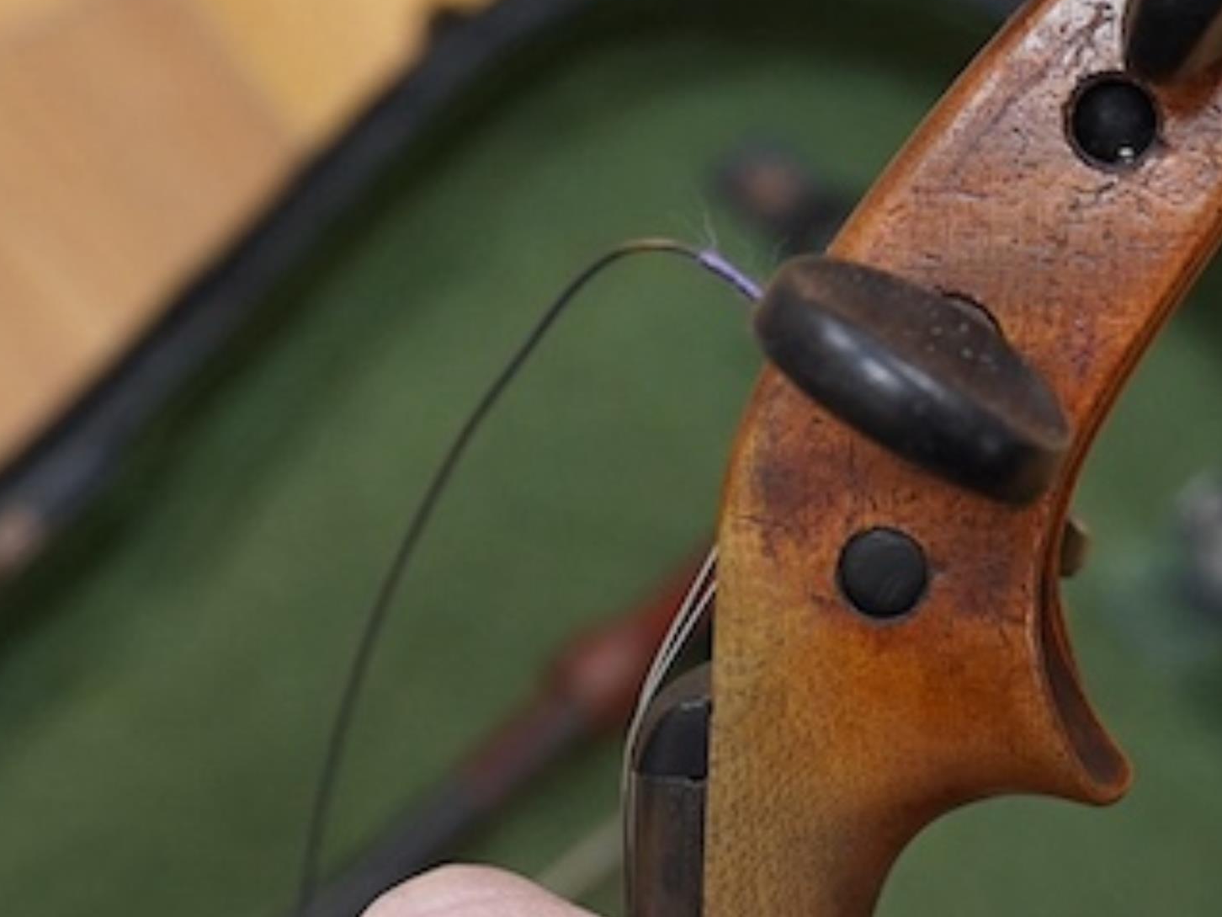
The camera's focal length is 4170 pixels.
> Depth reading at the black tuning peg at (915, 375)? Roughly is fine. Write numbers in words.
thirty centimetres
